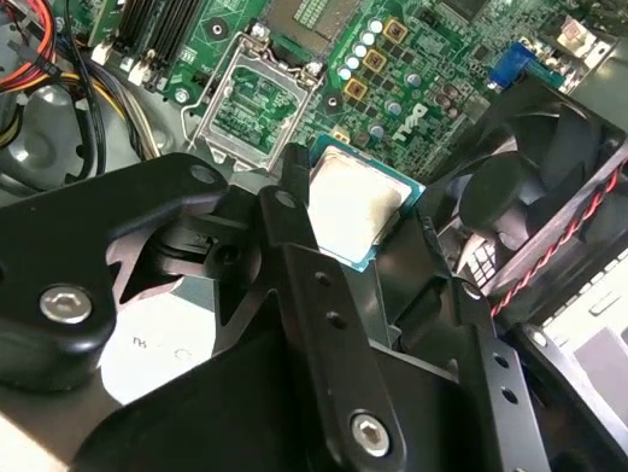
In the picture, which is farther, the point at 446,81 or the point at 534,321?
the point at 446,81

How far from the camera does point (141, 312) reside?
17.9 cm

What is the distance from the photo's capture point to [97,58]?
24.8 cm

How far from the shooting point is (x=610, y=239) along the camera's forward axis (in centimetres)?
15.7

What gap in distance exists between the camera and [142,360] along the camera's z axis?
7.56 inches

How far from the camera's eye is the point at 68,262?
7.0 centimetres

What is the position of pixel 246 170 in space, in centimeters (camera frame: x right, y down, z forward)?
(-3.9, -3.8, 27.7)

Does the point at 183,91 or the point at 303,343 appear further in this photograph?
the point at 183,91

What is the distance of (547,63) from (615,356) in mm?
191

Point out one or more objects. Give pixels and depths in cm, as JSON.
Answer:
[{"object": "open socket", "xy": [253, 100], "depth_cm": 28.0}, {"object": "black fan", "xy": [533, 186], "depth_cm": 18.3}, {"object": "cpu", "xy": [352, 207], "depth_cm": 15.1}]

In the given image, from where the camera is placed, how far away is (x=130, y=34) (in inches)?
10.04

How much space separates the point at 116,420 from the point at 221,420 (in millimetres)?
13

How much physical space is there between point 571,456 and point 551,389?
15mm

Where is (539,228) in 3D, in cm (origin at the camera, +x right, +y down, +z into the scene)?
(7.9, -0.3, 16.7)

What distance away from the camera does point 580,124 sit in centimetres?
16.9

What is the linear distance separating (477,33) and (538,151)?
0.100 meters

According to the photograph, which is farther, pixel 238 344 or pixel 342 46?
pixel 342 46

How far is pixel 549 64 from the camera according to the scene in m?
0.257
